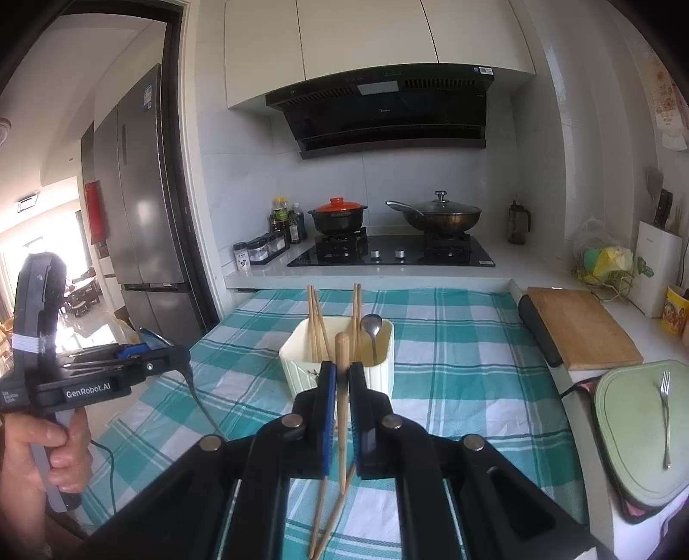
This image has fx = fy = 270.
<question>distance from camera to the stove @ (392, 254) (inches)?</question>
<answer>37.6 in.</answer>
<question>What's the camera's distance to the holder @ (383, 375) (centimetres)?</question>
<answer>Around 34.6 cm.</answer>
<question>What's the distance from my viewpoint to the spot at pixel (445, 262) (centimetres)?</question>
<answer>Estimated at 83.3 cm.</answer>
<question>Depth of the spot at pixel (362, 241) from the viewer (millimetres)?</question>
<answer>The depth is 1098 mm.</answer>
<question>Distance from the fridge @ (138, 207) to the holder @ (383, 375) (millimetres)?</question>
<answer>It comes to 1275 mm.</answer>
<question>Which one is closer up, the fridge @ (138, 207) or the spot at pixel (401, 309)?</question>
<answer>Should be the spot at pixel (401, 309).</answer>
